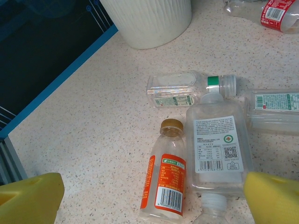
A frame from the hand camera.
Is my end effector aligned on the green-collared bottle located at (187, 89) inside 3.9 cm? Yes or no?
No
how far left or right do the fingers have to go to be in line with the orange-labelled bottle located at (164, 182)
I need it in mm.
Right 17 mm
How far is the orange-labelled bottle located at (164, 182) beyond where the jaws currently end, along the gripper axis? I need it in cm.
11 cm
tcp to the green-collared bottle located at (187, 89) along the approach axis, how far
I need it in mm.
245 mm
